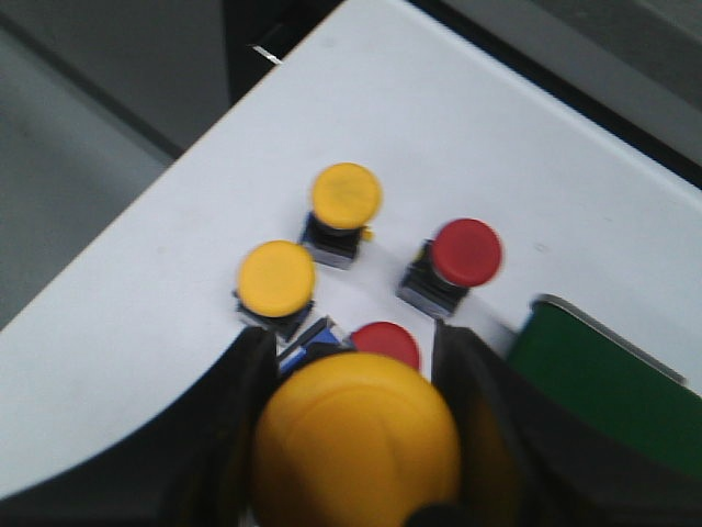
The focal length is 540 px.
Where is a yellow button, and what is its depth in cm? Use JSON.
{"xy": [276, 273], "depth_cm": 25.6}
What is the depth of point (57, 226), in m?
1.083
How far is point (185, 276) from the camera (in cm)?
32.6
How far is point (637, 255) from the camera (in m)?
0.372
